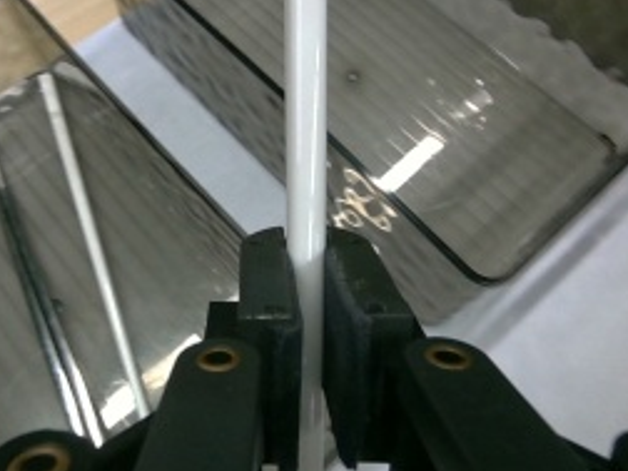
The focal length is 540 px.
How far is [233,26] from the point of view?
1.053ft

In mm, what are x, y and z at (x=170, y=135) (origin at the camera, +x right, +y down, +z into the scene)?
(-79, -55, 292)

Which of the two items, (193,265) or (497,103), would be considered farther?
(497,103)

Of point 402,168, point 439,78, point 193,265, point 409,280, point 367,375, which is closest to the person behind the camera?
point 367,375

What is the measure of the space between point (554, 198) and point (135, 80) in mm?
237

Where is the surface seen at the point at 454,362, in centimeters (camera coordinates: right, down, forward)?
(1.8, 1.6, 7.1)

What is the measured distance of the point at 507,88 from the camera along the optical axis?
31.5 cm

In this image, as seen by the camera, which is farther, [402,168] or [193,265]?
[402,168]

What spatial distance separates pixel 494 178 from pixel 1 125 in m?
0.270

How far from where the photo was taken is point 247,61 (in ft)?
0.725

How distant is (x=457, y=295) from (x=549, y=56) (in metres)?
0.163

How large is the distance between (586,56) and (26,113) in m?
0.298

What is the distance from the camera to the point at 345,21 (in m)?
0.327

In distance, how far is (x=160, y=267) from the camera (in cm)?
26.1

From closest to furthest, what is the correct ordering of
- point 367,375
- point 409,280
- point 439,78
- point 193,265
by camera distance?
point 367,375, point 409,280, point 193,265, point 439,78

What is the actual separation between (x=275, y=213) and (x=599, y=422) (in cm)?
17.6

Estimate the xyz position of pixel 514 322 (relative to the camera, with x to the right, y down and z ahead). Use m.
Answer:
(0.094, 0.041, 0.267)

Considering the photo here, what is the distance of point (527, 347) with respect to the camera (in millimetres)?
262

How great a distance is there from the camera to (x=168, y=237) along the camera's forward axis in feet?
0.876

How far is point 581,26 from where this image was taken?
0.898 ft

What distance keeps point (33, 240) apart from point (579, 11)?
290 millimetres

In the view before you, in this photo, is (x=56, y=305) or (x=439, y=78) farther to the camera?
(x=439, y=78)

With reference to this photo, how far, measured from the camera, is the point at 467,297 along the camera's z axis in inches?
8.26
